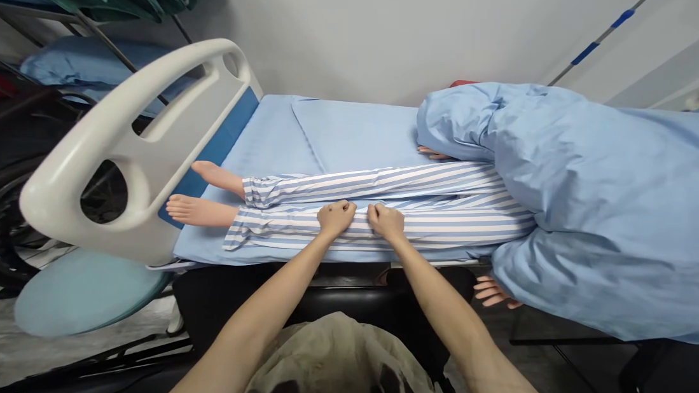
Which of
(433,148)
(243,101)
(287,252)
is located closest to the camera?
(287,252)

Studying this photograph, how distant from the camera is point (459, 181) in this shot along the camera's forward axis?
1.867 ft

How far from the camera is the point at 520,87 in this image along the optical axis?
1.706 feet

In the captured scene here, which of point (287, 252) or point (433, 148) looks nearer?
point (287, 252)

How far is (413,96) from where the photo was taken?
3.916 ft

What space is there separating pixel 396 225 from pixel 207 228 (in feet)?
1.555

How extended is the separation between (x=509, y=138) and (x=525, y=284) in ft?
1.423

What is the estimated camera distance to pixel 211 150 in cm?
64.2

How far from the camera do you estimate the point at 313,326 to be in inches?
16.62

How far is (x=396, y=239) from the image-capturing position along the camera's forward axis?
1.334ft

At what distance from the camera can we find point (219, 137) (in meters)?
0.666

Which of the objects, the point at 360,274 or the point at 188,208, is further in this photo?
the point at 360,274

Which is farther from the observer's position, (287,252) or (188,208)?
(287,252)

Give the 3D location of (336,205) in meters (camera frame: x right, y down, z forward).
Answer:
(-0.025, 0.027, 0.436)

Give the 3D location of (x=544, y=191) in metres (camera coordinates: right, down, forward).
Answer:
(0.404, -0.014, 0.360)

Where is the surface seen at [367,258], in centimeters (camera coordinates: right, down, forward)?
(5.1, 21.4, 51.8)

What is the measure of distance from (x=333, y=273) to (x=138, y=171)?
3.029 feet

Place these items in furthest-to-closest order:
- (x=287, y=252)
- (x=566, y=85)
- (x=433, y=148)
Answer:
1. (x=566, y=85)
2. (x=433, y=148)
3. (x=287, y=252)

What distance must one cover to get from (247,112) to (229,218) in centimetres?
59.7

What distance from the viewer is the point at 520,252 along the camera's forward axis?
1.342 feet

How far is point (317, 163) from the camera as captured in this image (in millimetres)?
688

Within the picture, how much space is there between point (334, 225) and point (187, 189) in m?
0.408

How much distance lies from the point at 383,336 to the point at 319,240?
31.7 centimetres
